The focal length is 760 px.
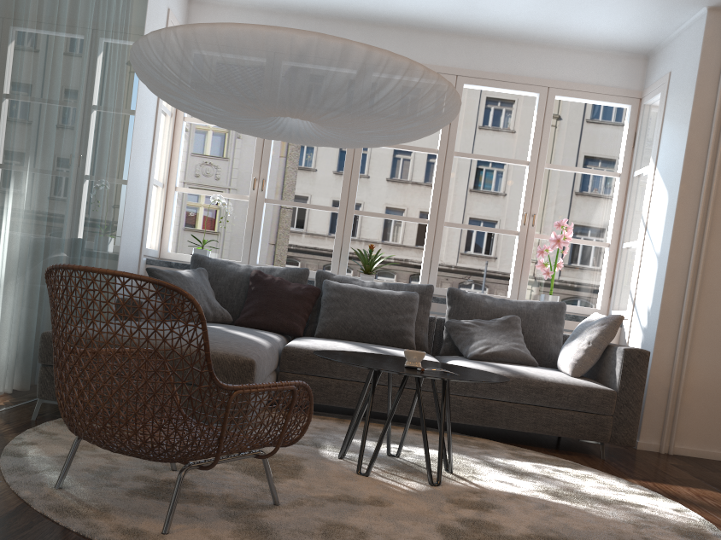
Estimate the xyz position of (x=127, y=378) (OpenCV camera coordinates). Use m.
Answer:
(-0.63, 0.29, 2.01)

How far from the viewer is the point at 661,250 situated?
4.98 m

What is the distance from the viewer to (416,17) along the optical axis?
223 inches

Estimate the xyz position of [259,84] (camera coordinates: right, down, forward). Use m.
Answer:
(-0.39, -0.70, 2.95)

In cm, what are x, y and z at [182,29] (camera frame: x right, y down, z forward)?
(-66, -88, 286)

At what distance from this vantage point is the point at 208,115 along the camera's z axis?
3.47 meters

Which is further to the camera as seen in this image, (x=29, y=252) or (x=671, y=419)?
(x=671, y=419)

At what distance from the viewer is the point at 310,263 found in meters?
62.2

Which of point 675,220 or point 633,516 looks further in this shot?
point 675,220

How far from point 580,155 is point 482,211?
8229mm

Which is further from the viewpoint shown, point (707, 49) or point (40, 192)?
point (707, 49)

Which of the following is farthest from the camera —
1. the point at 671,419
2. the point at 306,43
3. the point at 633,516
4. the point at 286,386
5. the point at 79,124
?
the point at 671,419

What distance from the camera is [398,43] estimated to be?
5.86m

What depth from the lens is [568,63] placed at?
5859 mm

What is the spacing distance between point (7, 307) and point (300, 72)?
169 centimetres

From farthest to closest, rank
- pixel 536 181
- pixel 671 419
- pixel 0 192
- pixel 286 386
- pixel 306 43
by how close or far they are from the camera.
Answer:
pixel 536 181 > pixel 671 419 > pixel 0 192 > pixel 306 43 > pixel 286 386

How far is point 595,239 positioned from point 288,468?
53.5 metres

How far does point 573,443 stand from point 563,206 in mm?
51979

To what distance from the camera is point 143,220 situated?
5.28 m

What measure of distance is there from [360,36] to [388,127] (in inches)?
110

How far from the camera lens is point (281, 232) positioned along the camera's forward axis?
61904 mm

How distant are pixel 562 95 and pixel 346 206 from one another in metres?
1.81

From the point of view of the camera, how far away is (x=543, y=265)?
5.71 meters
